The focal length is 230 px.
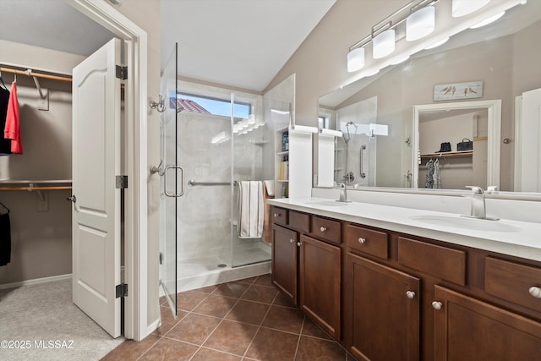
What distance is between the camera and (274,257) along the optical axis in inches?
83.0

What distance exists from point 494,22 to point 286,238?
1.88 metres

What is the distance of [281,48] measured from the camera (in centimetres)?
285

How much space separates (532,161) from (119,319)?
2.62 meters

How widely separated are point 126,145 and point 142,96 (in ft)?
1.15

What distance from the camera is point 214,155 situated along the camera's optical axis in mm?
3191

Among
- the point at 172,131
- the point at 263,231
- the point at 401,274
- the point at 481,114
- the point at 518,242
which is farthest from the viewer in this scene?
the point at 263,231

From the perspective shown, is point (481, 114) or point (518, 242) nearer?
point (518, 242)

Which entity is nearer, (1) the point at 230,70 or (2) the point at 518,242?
(2) the point at 518,242

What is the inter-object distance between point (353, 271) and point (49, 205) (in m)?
3.05

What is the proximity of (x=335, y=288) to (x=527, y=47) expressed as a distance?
1.63m

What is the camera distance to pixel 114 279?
156 cm

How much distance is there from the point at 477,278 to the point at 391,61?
1647mm

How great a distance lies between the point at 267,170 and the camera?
115 inches

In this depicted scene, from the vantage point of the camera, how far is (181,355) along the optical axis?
141 centimetres

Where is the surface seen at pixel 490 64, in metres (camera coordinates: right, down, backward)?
(1.24, -0.65, -1.28)

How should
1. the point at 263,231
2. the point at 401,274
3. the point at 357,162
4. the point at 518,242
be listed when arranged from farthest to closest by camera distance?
1. the point at 263,231
2. the point at 357,162
3. the point at 401,274
4. the point at 518,242

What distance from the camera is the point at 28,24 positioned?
204 cm

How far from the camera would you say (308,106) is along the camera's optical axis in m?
2.65

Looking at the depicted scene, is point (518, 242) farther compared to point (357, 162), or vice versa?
point (357, 162)

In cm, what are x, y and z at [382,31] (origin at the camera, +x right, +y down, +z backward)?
(89, -119, -182)

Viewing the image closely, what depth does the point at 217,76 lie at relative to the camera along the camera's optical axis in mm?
3115

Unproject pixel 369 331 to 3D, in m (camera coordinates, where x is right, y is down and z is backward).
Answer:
(0.51, 0.78, -1.16)
